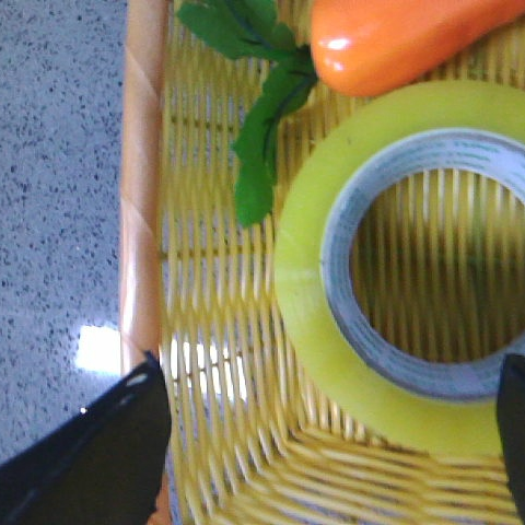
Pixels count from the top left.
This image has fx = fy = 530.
Q1. Is it the orange carrot or the tape that is closer to the gripper's fingertips?
A1. tape

Q2. As the image shows it, is the yellow basket at pixel (x=265, y=451) left or right of the orange carrot?
A2. left

Q3. Is the orange carrot down or up from the yellow basket at pixel (x=265, y=451) as it appears in the image?
A3. up

